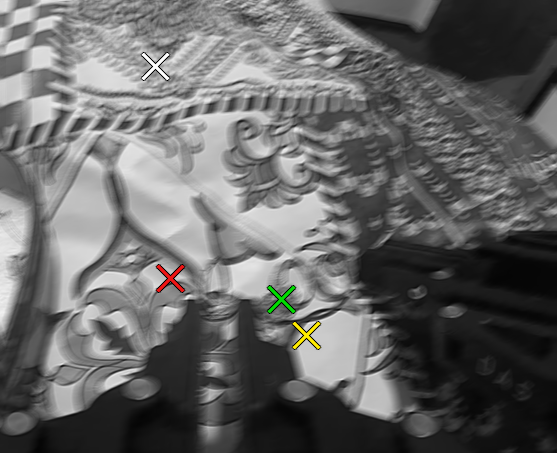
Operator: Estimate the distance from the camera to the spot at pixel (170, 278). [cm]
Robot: around 14.7 cm
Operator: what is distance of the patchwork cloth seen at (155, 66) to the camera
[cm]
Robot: around 18.7 cm
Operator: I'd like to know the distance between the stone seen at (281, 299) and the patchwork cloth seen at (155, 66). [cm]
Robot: around 13.2 cm
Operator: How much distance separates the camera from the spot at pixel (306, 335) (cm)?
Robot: around 15.6 cm
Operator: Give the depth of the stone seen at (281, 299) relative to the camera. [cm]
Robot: around 16.2 cm
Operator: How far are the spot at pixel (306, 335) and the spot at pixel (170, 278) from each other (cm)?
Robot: around 5.8 cm
